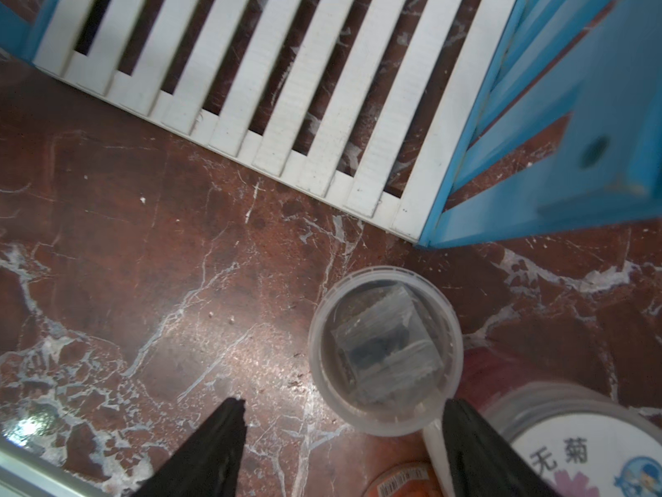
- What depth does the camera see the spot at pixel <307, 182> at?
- 17.4 centimetres.
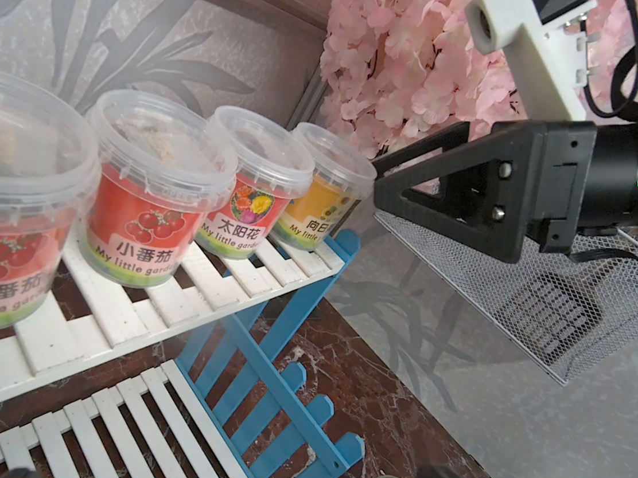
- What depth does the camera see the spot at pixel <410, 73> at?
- 49.0 centimetres.
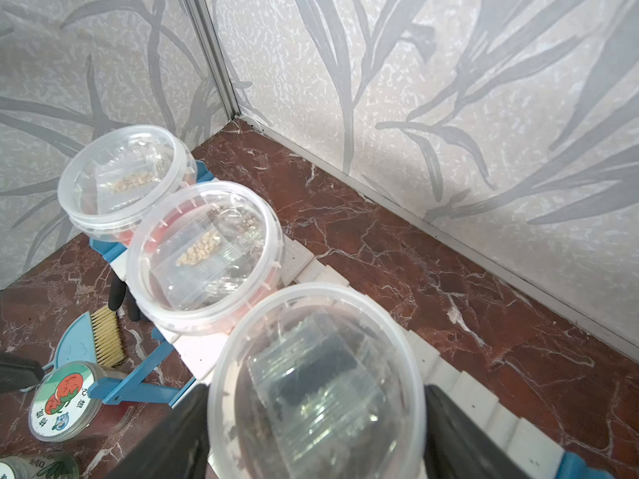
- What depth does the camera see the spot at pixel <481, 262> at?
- 47.9 centimetres.
